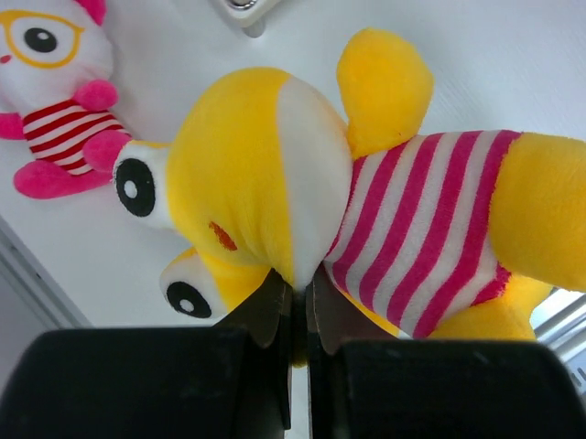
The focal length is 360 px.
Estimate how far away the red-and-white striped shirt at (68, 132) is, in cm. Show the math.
Actual size ≈ 6.3 cm
Edge pixels: (42, 160), (89, 110)
Size in the image = √((89 − 42)² + (160 − 110)²) = 69 px
Depth = focal length × actual size / size in the image = 360 × 6.3 / 69 = 32.9 cm
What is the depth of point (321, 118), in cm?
11.9
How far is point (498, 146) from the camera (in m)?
0.107
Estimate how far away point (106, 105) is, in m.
0.319
